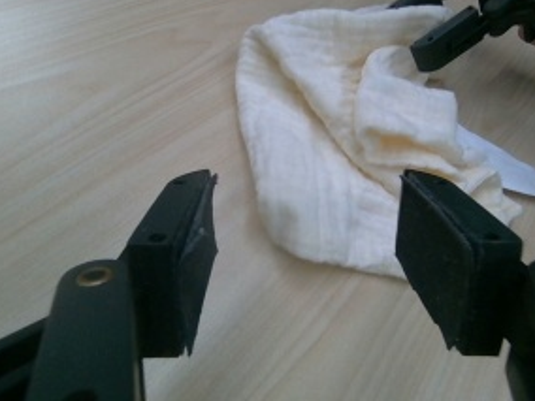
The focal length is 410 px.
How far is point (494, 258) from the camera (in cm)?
7.0
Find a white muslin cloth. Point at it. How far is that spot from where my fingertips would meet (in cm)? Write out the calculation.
Where the fingertips would meet: at (302, 202), depth ≈ 11.4 cm
White muslin cloth: at (345, 123), depth ≈ 22.3 cm
Forward = object depth - fingertip depth = 22.3 - 11.4 = 10.9 cm
Right of the fingertips ≈ 3.3 cm
Down from the fingertips ≈ -3.6 cm
Distance = √(forward² + right² + down²) = √(10.9² + 3.3² + (-3.6)²) = 11.9 cm
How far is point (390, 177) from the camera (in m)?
0.216
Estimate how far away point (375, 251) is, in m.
0.191
